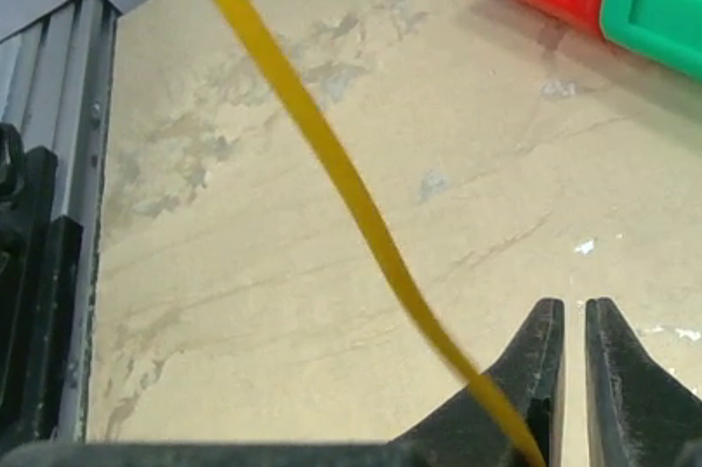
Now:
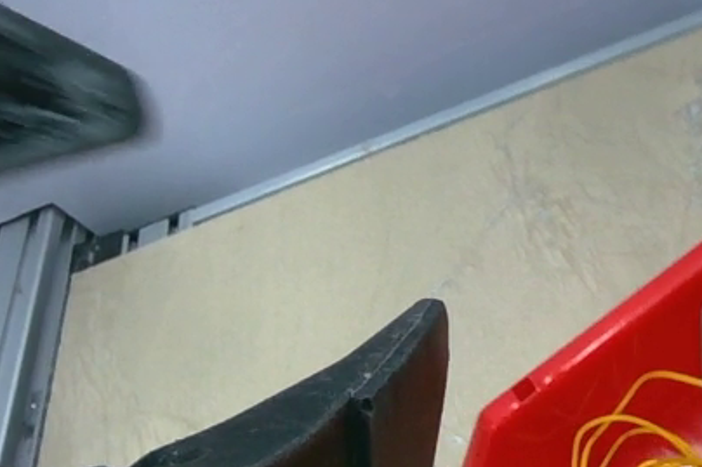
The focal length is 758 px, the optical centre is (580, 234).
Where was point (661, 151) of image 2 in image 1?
out of view
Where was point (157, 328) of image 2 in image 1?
[194, 18]
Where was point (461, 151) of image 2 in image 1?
out of view
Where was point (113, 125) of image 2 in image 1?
moved
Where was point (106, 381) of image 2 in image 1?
[157, 57]
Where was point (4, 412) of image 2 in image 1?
[75, 99]
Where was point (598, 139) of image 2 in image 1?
out of view
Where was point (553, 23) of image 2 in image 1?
out of view
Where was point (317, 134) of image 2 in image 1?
out of view
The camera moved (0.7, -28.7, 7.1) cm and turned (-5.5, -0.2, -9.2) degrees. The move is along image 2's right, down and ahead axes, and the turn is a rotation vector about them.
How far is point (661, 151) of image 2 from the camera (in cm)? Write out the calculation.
In image 1: out of view, so can't triangulate
Estimated depth ≈ 38.7 cm
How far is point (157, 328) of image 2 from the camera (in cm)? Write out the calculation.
In image 1: (194, 18)
Lens distortion: small
Without the rotation = (194, 18) rotated by (5.5, 0.2, 9.2) degrees = (230, -124)
Parallax in y = -124 - 328 = -452 px
Pixels from centre = -124 - 234 = -358 px
Depth = (focal length * move down - pixels from centre * move ahead) / parallax = (758 * (-28.7) - (-358) * 7.1) / (-452) = (-21754.6 - (-2541.8)) / (-452) = -19212.8 / (-452) = 42.5 cm
